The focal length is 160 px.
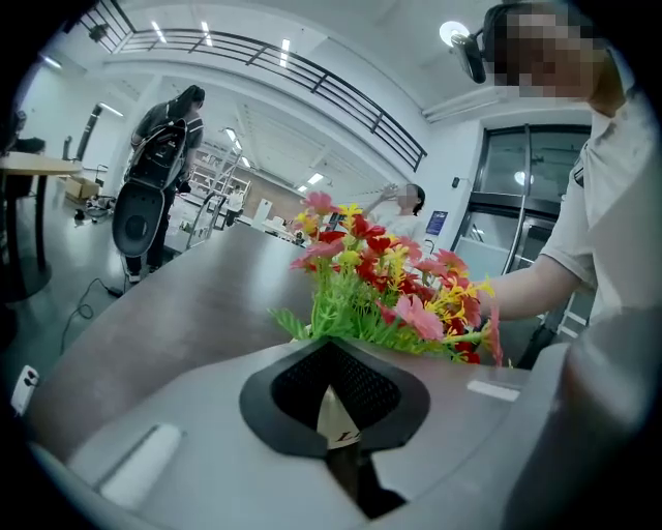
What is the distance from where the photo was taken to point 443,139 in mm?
2643

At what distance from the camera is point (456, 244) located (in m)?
2.336

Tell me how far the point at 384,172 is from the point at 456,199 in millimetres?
1405

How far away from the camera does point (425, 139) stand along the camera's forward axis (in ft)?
9.775

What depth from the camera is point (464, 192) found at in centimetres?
210.6

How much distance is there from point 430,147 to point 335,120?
2.579 metres

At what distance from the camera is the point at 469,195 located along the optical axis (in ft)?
7.089

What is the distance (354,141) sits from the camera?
89.90 inches

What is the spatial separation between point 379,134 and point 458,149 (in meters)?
1.715

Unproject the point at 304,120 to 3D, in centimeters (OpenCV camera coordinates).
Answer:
(-41.6, -220.4, 194.0)

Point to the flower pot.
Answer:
[337,414]

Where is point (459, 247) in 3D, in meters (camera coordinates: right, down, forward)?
(2.261, -0.225, 2.282)

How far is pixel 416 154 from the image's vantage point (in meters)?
2.998

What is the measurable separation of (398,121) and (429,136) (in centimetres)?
113.6

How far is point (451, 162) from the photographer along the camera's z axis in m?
2.382
